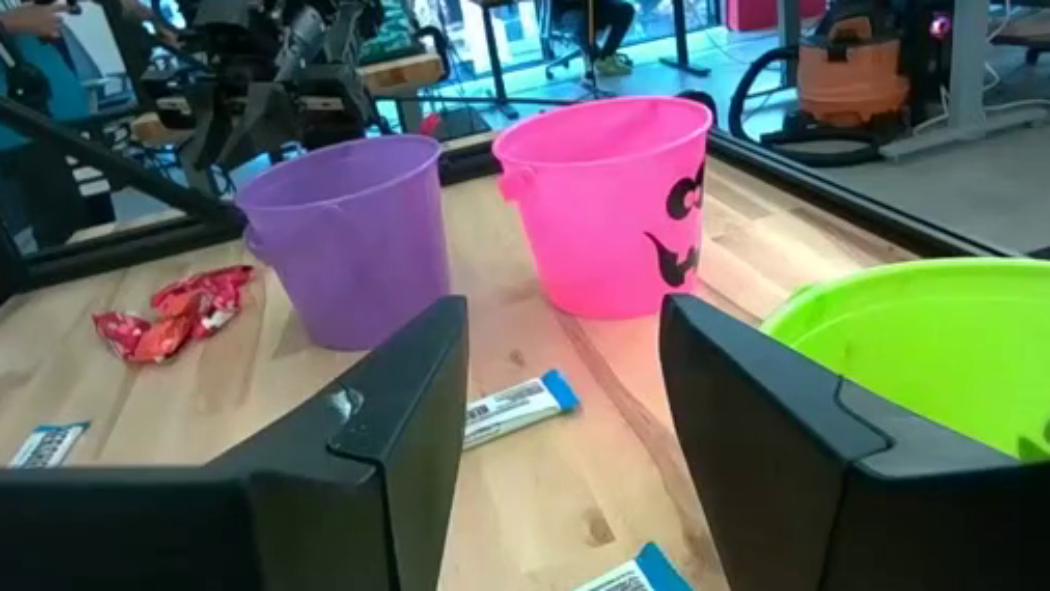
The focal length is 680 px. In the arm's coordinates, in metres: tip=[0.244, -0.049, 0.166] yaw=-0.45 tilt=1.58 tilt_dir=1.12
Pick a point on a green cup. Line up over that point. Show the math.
Green cup: at (980, 355)
Spot straight below the gripper: below the image
Gap right in the image ≈ 0.133 m
Gap up in the image ≈ 0.102 m
Image right, in the arm's axes = (cos(yaw), sin(yaw)) = (cos(-0.45), sin(-0.45)) = (0.900, -0.435)
Image up, in the arm's axes = (-sin(yaw), cos(yaw)) = (0.435, 0.900)
Move = gap right × image right + gap up × image up = 0.133 × (0.900, -0.435) + 0.102 × (0.435, 0.900) = (0.164, 0.034) m
New position = tip + move = (0.244, -0.049) + (0.164, 0.034) = (0.408, -0.015) m
Length of the move = √(0.164² + 0.034²) = 0.167 m
Already lined up (within 0.02 m)? 0.167 ≥ 0.02, so no
